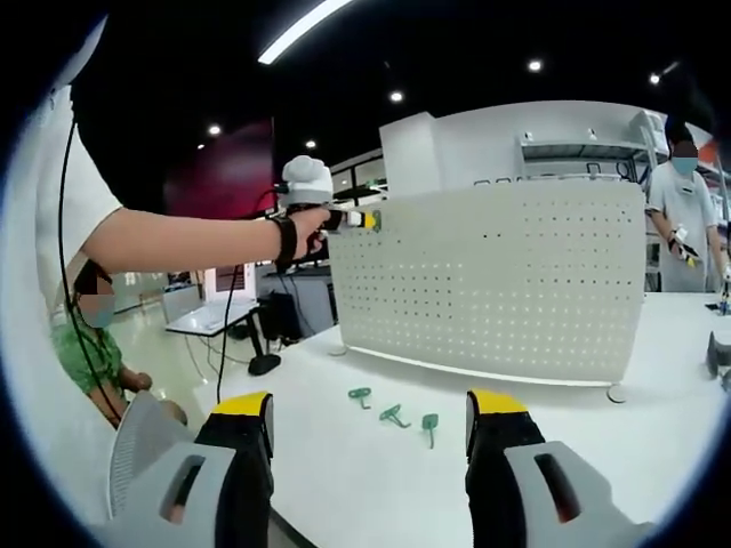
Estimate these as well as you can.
### Camera distance of the white table at (343, 468)?
[A] 0.26 m [B] 0.14 m [C] 0.08 m [D] 0.04 m
A

### Judge whether the spot at (254, 259) lies more than 0.36 m away from the camera.
[A] Yes [B] No
B

### Estimate how far from the lens the spot at (182, 393) is.
[A] 0.55 m [B] 0.94 m [C] 1.62 m [D] 0.32 m
C

### Can you tell how far the spot at (296, 242) is from the camera?
[A] 0.18 m [B] 0.31 m
B

### Which object, the spot at (334, 474) or the spot at (387, 125), has more distance to the camera?
[A] the spot at (387, 125) [B] the spot at (334, 474)
A

### Along the viewing direction, how far away is the spot at (442, 263)?
[A] 2.13 m [B] 0.97 m [C] 0.45 m
C

### Along the viewing direction, how far away is the spot at (470, 133)?
[A] 2.33 m [B] 1.12 m [C] 1.62 m
A

